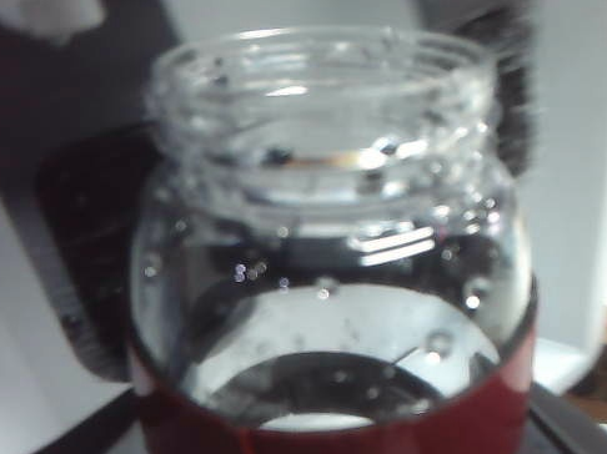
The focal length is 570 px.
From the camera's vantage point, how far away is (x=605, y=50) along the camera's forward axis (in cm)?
17.8

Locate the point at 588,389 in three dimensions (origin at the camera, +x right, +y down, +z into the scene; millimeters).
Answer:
(135, 77, 264)

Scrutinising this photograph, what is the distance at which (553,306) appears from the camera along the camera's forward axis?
0.24 m

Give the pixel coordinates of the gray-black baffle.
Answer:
[89, 246]

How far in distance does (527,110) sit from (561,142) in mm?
37

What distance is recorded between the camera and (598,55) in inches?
7.11

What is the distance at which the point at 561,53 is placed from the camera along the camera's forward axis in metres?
0.19

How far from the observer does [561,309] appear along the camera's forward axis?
0.24 metres

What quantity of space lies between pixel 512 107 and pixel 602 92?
0.04 metres

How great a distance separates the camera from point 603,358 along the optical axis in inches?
10.88

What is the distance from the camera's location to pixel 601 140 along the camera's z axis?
0.20m

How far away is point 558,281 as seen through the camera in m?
0.24

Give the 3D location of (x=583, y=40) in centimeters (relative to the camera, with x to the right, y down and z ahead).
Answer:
(9.2, -6.1, 18.3)
